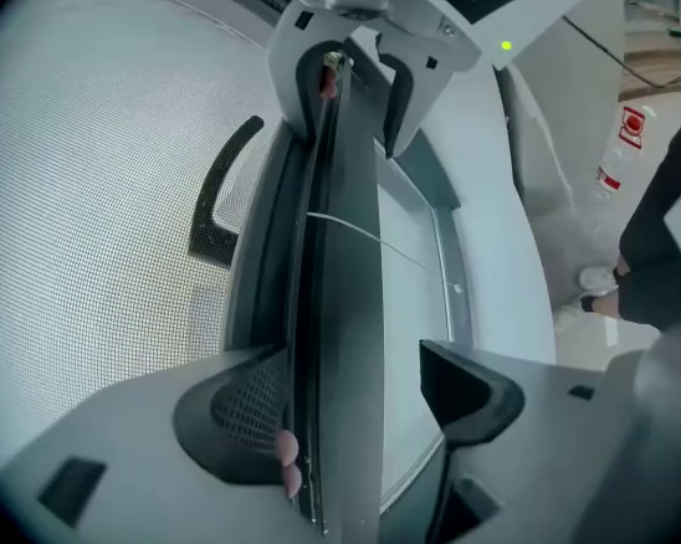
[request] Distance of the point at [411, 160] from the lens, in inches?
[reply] 20.0
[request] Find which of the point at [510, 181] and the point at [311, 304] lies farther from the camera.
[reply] point at [510, 181]
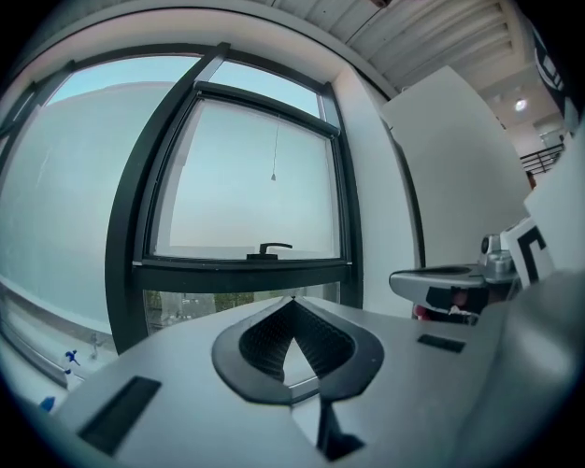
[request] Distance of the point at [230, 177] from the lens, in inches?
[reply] 20.6
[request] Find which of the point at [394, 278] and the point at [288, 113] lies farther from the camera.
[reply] point at [288, 113]
